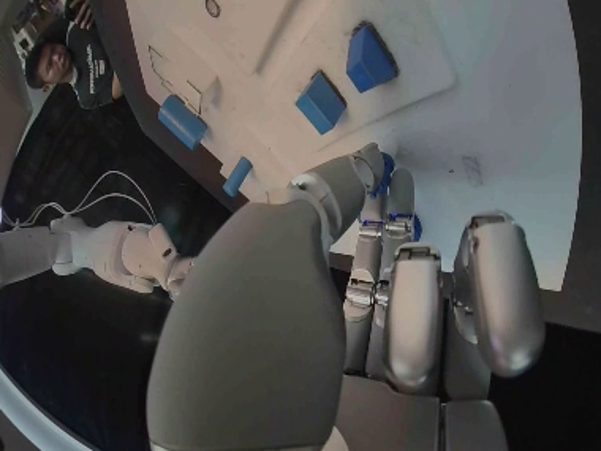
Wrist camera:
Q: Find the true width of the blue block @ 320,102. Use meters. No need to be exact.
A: ~0.02 meters
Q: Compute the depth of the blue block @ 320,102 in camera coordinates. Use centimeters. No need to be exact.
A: ~10 centimeters
